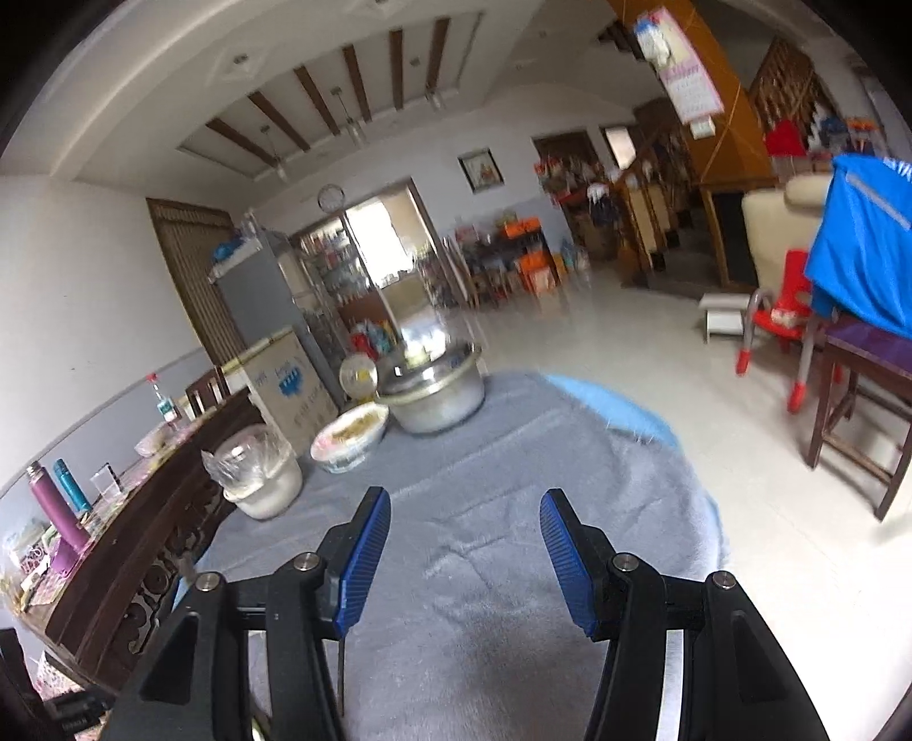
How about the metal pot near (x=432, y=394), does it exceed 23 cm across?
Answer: no
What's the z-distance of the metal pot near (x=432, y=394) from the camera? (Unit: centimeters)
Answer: 58.1 cm
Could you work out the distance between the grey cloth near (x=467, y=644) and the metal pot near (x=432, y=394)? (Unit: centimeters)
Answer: 39.9 cm
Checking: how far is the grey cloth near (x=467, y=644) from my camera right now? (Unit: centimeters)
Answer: 25.9 cm
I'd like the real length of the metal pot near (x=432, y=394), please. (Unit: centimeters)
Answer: 19.8 cm
